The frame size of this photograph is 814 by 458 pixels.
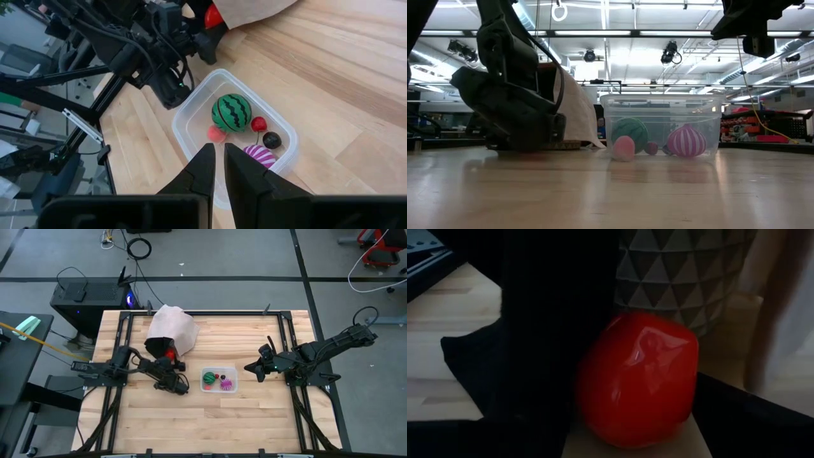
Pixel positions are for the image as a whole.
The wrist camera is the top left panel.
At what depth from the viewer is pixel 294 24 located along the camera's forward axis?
1.178ft

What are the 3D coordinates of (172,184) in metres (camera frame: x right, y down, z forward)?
(-0.009, 0.021, 0.064)

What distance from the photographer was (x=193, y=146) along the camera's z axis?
317 millimetres

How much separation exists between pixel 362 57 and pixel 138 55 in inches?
13.22

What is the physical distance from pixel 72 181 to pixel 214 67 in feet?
5.201

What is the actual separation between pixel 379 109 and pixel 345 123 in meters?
0.037

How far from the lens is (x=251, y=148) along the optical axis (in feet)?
0.914

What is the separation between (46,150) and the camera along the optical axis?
0.718 m

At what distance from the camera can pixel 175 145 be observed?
1.410 feet

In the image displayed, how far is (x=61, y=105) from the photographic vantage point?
62.9 centimetres

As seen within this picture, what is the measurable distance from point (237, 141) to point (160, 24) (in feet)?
0.869

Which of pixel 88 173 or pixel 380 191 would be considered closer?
pixel 380 191

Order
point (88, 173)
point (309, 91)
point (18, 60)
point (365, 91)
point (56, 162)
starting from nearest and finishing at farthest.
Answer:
point (365, 91)
point (309, 91)
point (56, 162)
point (88, 173)
point (18, 60)

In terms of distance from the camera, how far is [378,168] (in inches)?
8.84

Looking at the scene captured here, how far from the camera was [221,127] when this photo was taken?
30.9 centimetres

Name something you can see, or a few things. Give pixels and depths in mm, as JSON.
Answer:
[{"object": "striped green toy watermelon", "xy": [231, 113], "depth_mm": 294}]

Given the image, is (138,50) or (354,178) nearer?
(354,178)

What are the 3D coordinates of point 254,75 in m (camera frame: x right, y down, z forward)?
(0.092, -0.074, 0.373)
